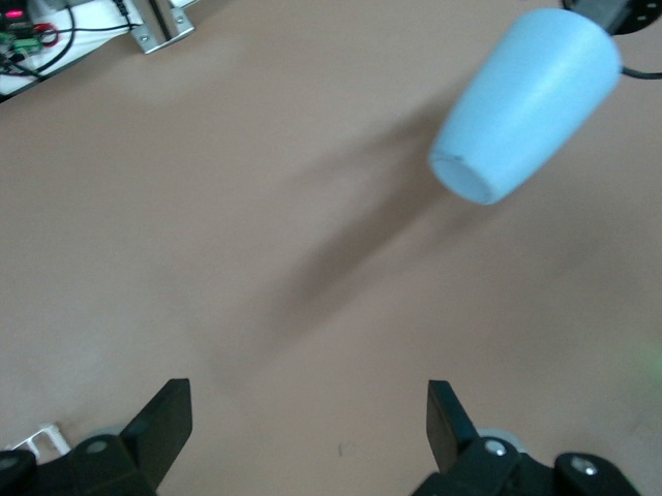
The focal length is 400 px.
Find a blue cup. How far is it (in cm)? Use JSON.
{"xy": [552, 69], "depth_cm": 21.7}
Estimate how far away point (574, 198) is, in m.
0.673
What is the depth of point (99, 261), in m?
0.559
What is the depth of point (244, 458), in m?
0.573
